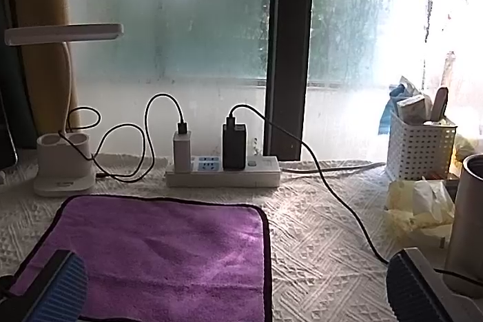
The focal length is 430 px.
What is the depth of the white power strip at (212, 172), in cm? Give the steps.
True size ≈ 18.5 cm
Opposite edges: (165, 172), (280, 172)
Size in the image = 280 - 165 = 115 px
Depth = focal length × true size / size in the image = 430 × 18.5 / 115 = 69.2 cm
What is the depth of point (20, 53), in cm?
67.5
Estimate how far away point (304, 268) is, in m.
0.488
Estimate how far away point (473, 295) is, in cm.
40.7
